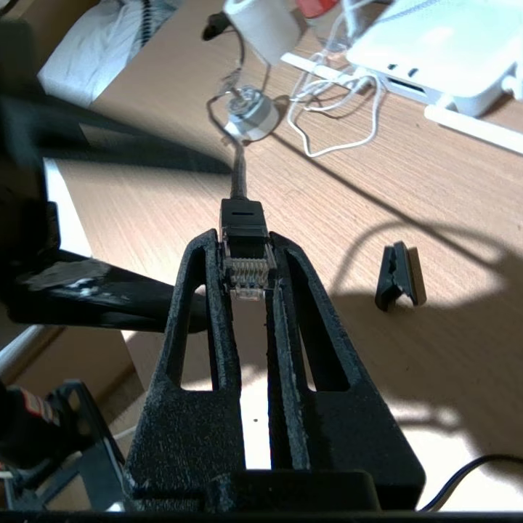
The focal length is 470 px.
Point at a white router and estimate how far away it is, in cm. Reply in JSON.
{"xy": [452, 50], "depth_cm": 45.6}
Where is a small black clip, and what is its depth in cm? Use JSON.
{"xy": [399, 274], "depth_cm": 40.4}
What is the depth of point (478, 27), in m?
0.45
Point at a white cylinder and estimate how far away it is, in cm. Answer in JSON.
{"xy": [264, 22], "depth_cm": 66.6}
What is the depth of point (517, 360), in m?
0.33
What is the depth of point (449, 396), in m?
0.34
